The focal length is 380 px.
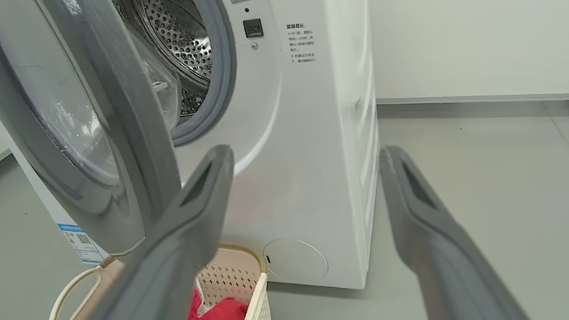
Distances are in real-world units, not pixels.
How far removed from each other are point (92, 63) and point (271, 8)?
0.238 meters

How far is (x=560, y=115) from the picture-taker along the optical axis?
33.77 inches

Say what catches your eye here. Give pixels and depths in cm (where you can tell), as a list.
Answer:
- steel drum [163, 30]
- grey gasket [227, 69]: 49.4 cm

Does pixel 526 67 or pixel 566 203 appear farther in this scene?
pixel 526 67

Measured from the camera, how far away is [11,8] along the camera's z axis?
1.534 feet

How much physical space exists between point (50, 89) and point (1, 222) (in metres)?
0.809

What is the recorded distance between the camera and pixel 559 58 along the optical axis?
805mm

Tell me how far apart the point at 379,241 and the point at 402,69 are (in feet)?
1.499

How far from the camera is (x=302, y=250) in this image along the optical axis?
62.6 centimetres

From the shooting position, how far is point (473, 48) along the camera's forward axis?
0.862 meters

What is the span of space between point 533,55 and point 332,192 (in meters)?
0.634

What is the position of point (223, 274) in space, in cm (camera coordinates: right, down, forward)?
(-10.7, 19.6, 64.6)

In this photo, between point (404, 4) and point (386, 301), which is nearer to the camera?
point (386, 301)

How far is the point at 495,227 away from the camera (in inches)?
24.80

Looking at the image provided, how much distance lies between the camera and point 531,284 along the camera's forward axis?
521 millimetres

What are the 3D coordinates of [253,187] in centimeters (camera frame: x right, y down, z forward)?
(-5.0, 4.2, 57.6)

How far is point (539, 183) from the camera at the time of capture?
26.91 inches

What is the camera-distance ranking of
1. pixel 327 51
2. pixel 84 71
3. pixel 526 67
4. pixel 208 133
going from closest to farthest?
pixel 84 71
pixel 327 51
pixel 208 133
pixel 526 67
